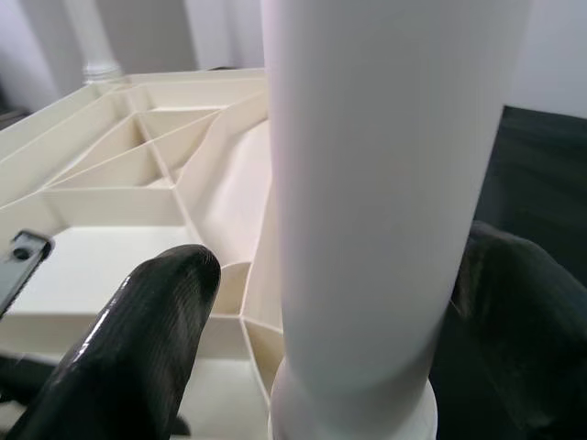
> Depth reading at the upright leg at column 385, row 202?
5.4 centimetres
> Which is further off, the point at column 172, row 136 or the point at column 550, row 321?
the point at column 172, row 136
> Find the depth of the point at column 429, row 405.
8.5 centimetres
> Compare the depth of the point at column 523, row 404 and the point at column 94, row 91; which is closer to the camera?
the point at column 523, row 404
> Work out how far the point at column 359, row 198 is from the camera's viewpoint.
5.4 centimetres
> For this image, determine the depth of the point at column 171, row 381.
6.5 centimetres
> Based on this photo, what's the distance between the upright leg at column 385, row 202 and the point at column 429, row 405?
5.8 centimetres
